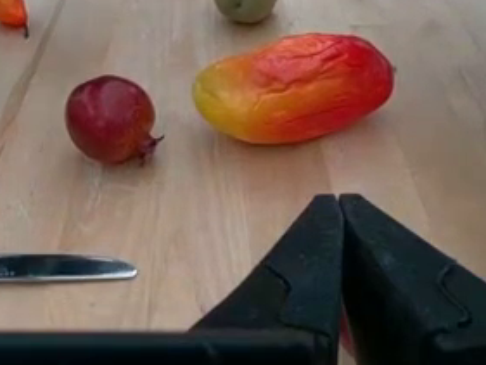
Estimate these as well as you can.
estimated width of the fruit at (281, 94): 6.1 centimeters
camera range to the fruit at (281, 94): 31.4 centimeters
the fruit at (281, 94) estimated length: 11.5 centimeters
